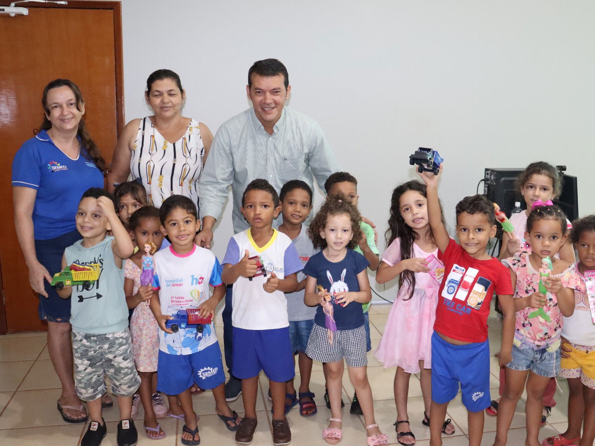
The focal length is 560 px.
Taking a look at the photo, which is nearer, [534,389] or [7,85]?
[534,389]

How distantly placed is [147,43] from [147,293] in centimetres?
216

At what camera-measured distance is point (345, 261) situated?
8.13 ft

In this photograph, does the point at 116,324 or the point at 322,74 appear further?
the point at 322,74

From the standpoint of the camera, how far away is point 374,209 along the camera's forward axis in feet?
14.4

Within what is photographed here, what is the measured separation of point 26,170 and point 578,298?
2.54 meters

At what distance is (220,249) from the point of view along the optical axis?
427 centimetres

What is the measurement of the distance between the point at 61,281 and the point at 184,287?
0.54 metres

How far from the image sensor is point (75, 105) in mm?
2763

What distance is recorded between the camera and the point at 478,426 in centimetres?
231

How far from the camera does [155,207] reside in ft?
9.23

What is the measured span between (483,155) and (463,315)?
8.32 ft

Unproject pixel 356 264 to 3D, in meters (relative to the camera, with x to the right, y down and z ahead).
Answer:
(0.26, 0.18, 2.49)

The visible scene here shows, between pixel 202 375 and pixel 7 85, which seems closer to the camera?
pixel 202 375

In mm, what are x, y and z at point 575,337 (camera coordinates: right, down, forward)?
(1184, 485, 2322)

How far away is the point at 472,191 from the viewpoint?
448 centimetres

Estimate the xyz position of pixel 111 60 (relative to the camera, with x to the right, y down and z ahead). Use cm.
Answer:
(-127, -111, 393)

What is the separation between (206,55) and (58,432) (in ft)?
8.46

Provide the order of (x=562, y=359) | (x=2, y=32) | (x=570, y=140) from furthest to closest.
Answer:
1. (x=570, y=140)
2. (x=2, y=32)
3. (x=562, y=359)

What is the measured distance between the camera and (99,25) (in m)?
3.88

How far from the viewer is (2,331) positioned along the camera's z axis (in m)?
4.09

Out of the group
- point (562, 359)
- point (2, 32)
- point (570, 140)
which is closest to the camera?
point (562, 359)

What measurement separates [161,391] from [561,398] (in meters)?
2.13
